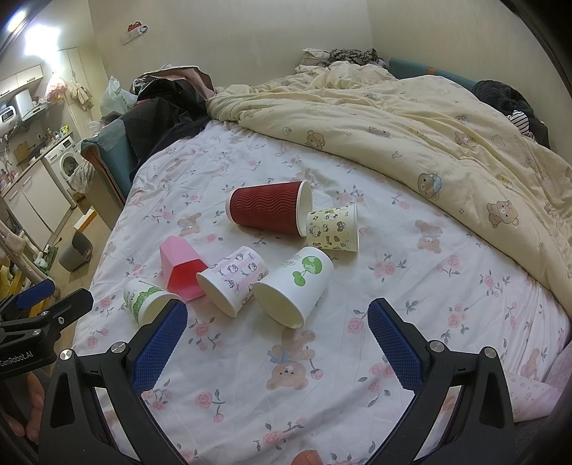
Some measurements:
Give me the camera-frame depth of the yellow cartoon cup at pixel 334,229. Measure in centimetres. 28 cm.
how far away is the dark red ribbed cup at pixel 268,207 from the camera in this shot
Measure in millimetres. 316 mm.
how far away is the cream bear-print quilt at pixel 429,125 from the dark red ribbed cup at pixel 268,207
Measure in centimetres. 51 cm.
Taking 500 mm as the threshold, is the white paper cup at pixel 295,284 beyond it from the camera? No.
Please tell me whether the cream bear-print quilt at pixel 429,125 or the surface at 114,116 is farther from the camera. The surface at 114,116.
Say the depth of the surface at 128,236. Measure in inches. 15 in.
